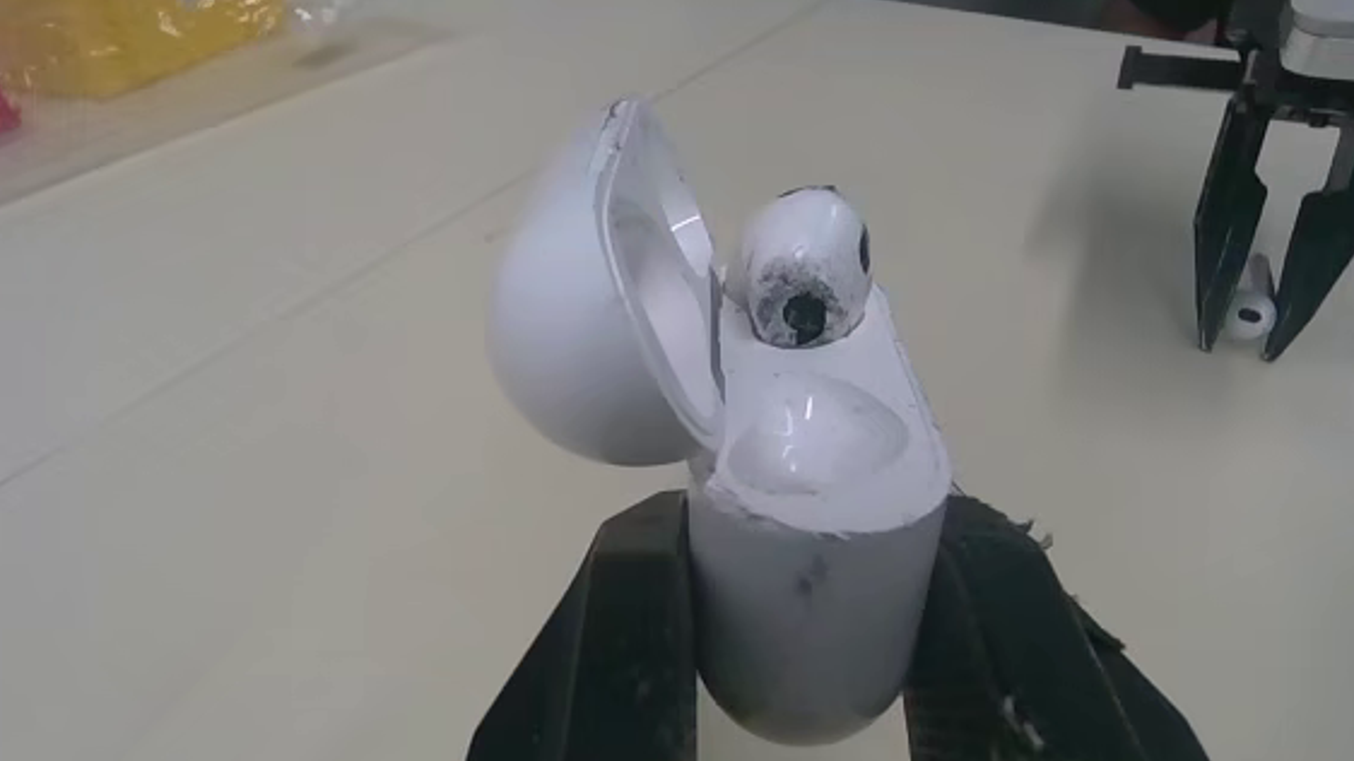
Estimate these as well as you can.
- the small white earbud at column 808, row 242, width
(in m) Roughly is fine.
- 0.01 metres.
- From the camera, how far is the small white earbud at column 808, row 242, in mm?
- 80 millimetres.
